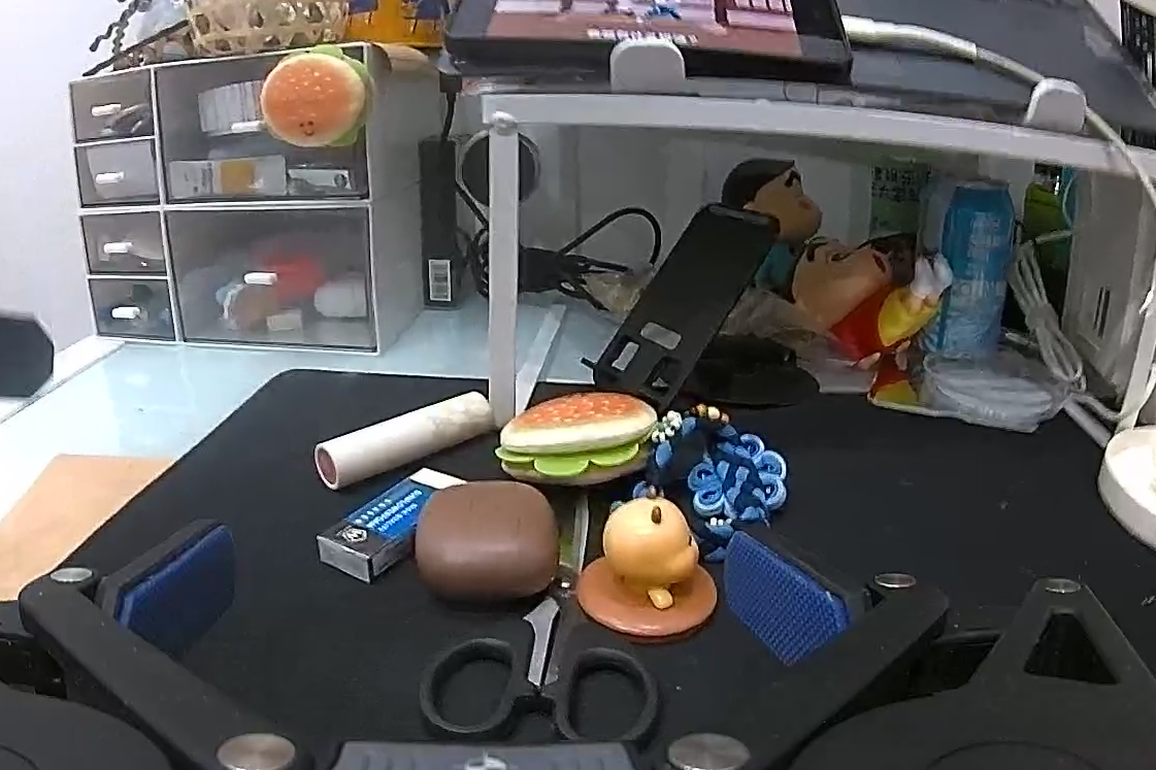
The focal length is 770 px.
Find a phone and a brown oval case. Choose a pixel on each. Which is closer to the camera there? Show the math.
Phone: pixel (652, 8), depth ≈ 29.0 cm
Brown oval case: pixel (487, 544), depth ≈ 22.9 cm
Comparison: 22.9 < 29.0
Closer to the camera: brown oval case
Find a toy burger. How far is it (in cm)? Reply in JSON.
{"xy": [576, 436], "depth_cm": 27.8}
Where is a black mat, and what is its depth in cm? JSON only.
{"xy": [291, 477], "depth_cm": 30.9}
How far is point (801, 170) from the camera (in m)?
0.50
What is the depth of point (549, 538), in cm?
23.4
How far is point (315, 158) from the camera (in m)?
0.43
